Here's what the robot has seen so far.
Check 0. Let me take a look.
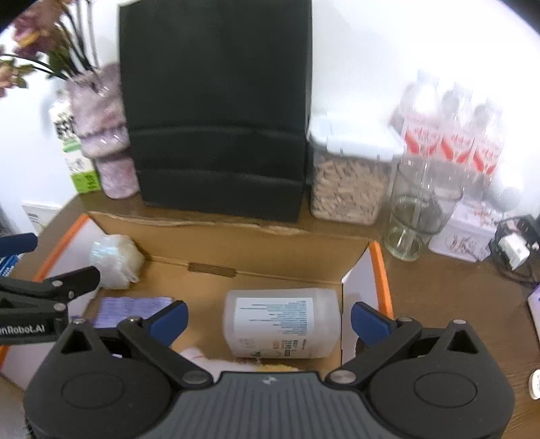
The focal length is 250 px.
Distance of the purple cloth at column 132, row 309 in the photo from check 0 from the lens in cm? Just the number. 23.0
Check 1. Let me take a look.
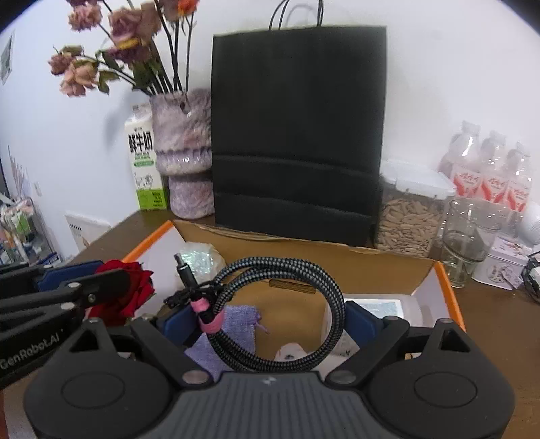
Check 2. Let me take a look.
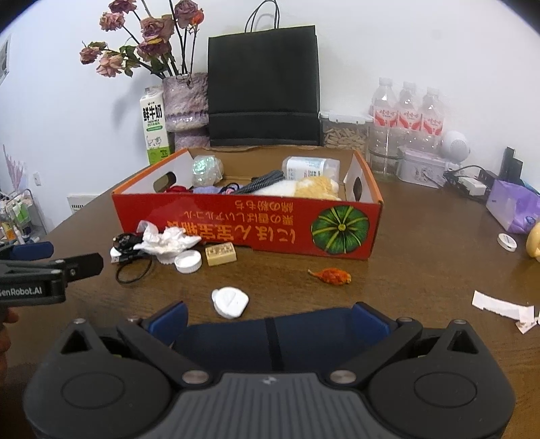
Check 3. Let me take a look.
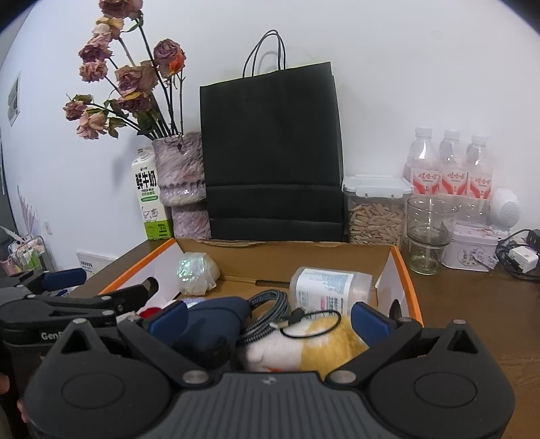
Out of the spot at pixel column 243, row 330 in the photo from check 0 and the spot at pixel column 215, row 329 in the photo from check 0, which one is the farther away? spot at pixel column 215, row 329 in the photo from check 0
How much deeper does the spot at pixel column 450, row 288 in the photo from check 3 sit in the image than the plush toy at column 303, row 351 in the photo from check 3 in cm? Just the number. 11.1
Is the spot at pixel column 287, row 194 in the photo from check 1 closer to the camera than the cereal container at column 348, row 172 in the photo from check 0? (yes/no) no
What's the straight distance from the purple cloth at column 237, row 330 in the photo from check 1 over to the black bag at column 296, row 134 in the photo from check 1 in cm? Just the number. 26.0
